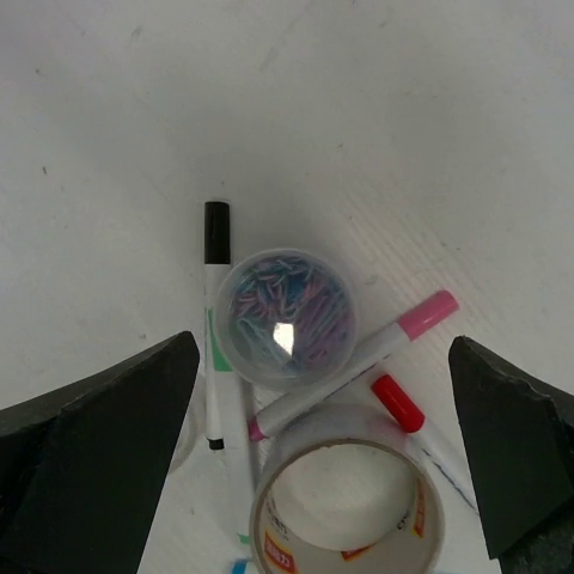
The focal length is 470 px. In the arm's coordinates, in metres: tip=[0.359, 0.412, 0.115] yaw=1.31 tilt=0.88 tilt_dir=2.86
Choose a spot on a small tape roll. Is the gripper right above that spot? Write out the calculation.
Small tape roll: at (407, 549)
Spot straight below the gripper: (323, 332)
Error right in the image ~ 0.042 m
Error up in the image ~ -0.108 m
Image right, in the arm's axes = (cos(yaw), sin(yaw)) = (cos(1.31), sin(1.31)) = (0.258, 0.966)
Image up, in the arm's axes = (-sin(yaw), cos(yaw)) = (-0.966, 0.258)
Move = error right * image right + error up * image up = 0.042 * (0.258, 0.966) + (-0.108) * (-0.966, 0.258) = (0.115, 0.013) m
New position = tip + move = (0.359, 0.412) + (0.115, 0.013) = (0.474, 0.425) m
Length of the move = sqrt(0.115**2 + 0.013**2) = 0.116 m
Lined up (within 0.02 m)? 0.116 >= 0.02, so no
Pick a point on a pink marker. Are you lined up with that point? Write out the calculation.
Pink marker: at (431, 311)
Spot straight below the gripper: (323, 332)
Error right in the image ~ 0.054 m
Error up in the image ~ 0.007 m
Image right, in the arm's axes = (cos(yaw), sin(yaw)) = (cos(1.31), sin(1.31)) = (0.258, 0.966)
Image up, in the arm's axes = (-sin(yaw), cos(yaw)) = (-0.966, 0.258)
Move = error right * image right + error up * image up = 0.054 * (0.258, 0.966) + 0.007 * (-0.966, 0.258) = (0.007, 0.054) m
New position = tip + move = (0.359, 0.412) + (0.007, 0.054) = (0.366, 0.466) m
Length of the move = sqrt(0.007**2 + 0.054**2) = 0.054 m
Lined up (within 0.02 m)? 0.054 >= 0.02, so no
